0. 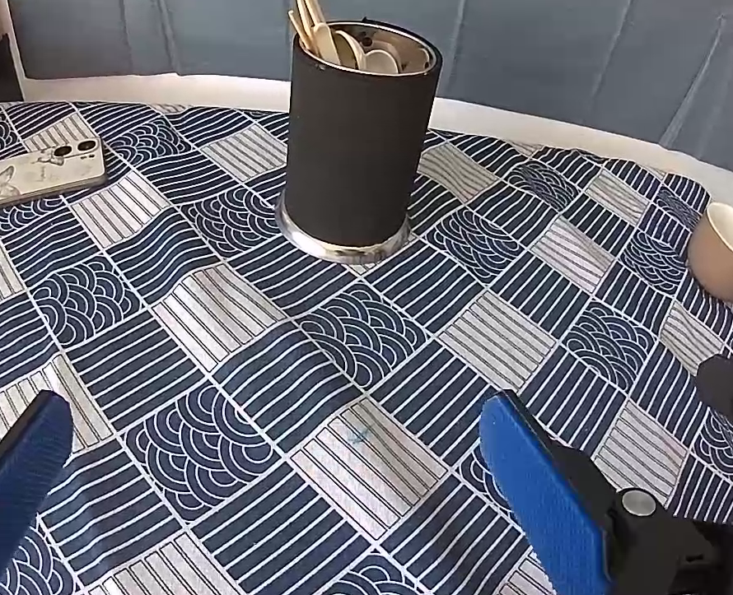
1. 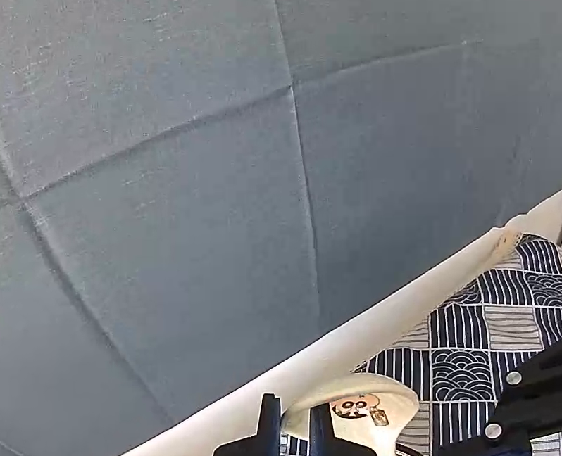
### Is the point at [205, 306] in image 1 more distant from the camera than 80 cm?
no

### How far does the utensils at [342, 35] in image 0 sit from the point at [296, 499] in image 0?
32.3 cm

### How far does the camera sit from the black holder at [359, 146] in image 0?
33.6 cm

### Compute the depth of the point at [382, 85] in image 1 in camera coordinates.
36.4 cm

